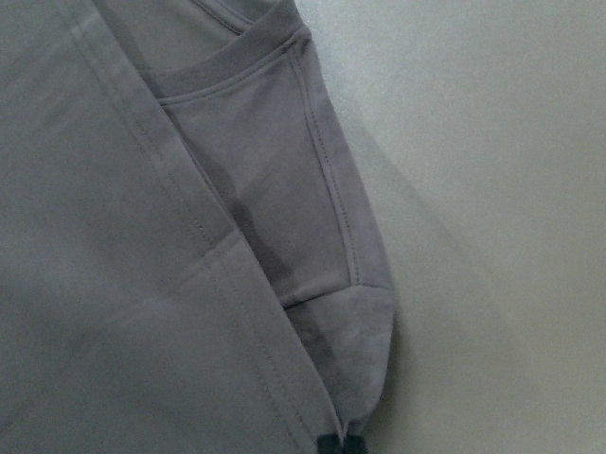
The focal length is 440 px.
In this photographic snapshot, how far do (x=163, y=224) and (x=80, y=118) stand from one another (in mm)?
83

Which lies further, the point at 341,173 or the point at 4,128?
the point at 4,128

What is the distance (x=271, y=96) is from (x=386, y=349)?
0.136 meters

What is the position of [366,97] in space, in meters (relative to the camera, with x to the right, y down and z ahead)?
(0.031, -0.062, 0.214)

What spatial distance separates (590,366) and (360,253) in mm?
106

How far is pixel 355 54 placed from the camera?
0.715 feet

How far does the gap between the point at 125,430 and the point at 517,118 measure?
233 mm

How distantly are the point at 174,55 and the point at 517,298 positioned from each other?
21.1cm

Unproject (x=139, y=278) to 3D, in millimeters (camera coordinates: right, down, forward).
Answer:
(-83, 27, 220)

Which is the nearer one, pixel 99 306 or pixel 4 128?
pixel 99 306

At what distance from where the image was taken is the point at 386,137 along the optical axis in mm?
210

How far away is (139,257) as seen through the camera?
223mm

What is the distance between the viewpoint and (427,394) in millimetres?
190

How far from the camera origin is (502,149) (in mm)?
200

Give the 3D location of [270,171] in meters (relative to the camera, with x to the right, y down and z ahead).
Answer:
(-0.017, -0.027, 0.219)

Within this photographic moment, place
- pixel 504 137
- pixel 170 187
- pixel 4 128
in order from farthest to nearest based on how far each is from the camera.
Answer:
1. pixel 4 128
2. pixel 170 187
3. pixel 504 137

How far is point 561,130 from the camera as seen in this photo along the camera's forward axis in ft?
0.648

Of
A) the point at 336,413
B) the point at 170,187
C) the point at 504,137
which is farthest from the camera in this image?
the point at 170,187

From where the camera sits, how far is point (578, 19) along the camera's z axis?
20.3 centimetres

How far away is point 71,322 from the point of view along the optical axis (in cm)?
22.0

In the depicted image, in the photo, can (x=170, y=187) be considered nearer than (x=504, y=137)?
No

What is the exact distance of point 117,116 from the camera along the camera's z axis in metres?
0.240

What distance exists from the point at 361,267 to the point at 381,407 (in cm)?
6.2
